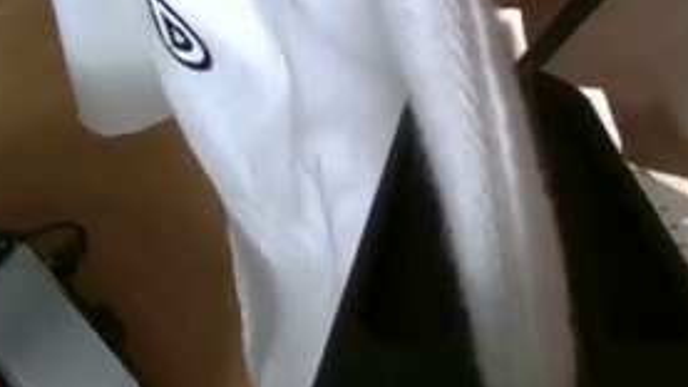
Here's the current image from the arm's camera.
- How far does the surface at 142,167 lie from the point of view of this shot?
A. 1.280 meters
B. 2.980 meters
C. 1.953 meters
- A
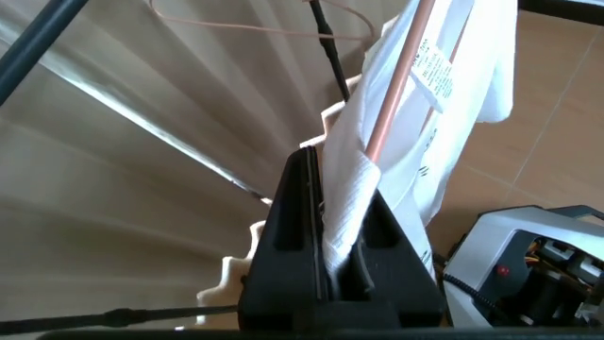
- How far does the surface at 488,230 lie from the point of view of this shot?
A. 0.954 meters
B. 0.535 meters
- A
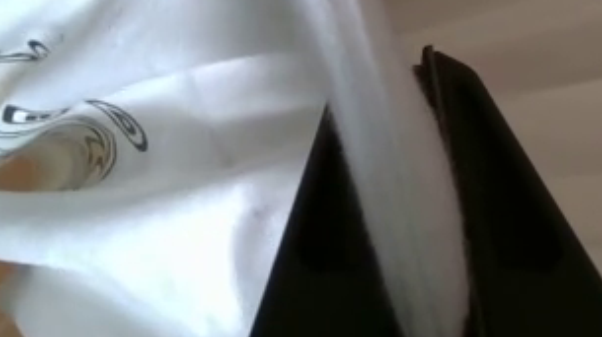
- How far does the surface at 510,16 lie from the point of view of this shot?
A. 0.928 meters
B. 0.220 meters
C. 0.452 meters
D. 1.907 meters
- A
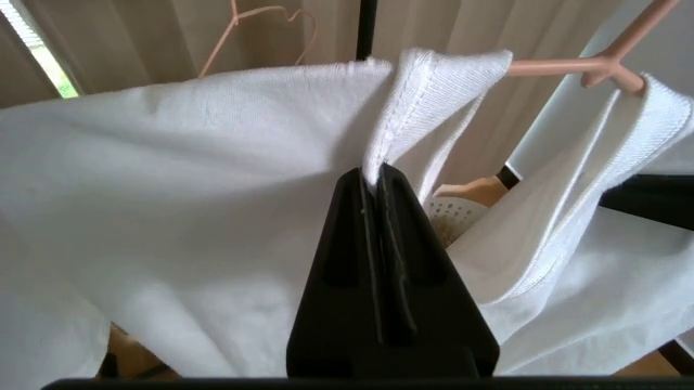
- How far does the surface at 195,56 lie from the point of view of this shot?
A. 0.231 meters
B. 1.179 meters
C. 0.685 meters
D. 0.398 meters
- C
